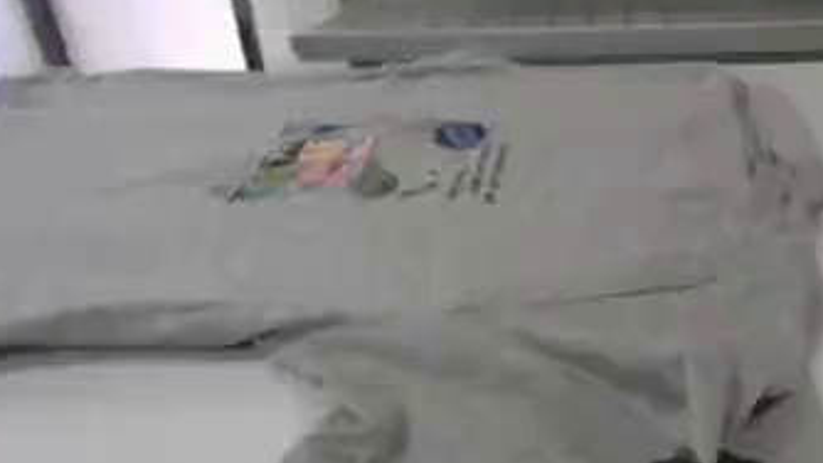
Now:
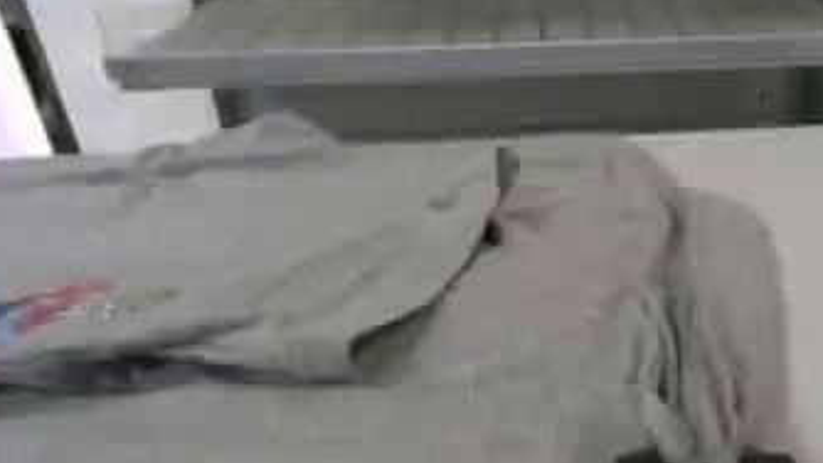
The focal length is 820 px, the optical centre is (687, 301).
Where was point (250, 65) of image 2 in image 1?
[395, 41]
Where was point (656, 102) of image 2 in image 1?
hidden
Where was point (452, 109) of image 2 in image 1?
hidden
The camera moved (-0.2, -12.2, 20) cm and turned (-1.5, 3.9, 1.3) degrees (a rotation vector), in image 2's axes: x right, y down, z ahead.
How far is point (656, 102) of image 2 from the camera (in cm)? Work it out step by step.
Match in image 1: hidden, so can't triangulate
Depth ≈ 137.1 cm
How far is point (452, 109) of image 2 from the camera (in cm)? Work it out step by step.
Match in image 1: hidden, so can't triangulate
Depth ≈ 133.1 cm
